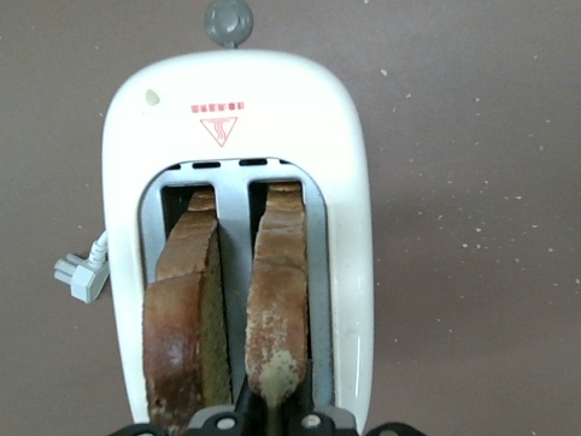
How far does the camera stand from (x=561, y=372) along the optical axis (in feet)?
1.290

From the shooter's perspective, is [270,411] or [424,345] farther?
[424,345]

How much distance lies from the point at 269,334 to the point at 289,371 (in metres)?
0.012

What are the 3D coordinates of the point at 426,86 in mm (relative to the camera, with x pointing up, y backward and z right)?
(103, -359, 106)

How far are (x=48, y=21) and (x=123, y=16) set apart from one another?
0.059 m

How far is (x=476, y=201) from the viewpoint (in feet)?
1.221

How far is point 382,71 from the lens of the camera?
0.359 metres

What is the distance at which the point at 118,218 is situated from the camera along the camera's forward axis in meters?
0.222

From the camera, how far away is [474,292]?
385 millimetres

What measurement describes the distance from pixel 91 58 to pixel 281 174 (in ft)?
0.790

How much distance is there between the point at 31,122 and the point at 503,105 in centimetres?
37.7

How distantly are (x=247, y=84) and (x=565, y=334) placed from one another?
0.348m

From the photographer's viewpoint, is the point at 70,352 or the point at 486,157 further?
the point at 70,352

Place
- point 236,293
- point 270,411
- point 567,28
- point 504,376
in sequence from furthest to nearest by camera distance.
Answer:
point 504,376
point 567,28
point 236,293
point 270,411

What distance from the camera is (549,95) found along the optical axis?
355mm

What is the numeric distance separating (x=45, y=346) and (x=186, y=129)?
0.994ft

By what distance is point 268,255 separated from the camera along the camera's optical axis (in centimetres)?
16.1

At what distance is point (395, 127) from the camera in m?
0.366

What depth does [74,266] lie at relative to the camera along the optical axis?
382 millimetres

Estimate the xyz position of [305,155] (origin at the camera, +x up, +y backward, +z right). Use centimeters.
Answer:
(2.8, -21.2, 0.7)

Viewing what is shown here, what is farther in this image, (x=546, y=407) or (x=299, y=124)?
(x=546, y=407)

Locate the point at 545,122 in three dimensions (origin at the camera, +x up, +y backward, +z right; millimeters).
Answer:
(76, -358, 202)

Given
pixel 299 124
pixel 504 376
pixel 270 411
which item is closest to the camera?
pixel 270 411
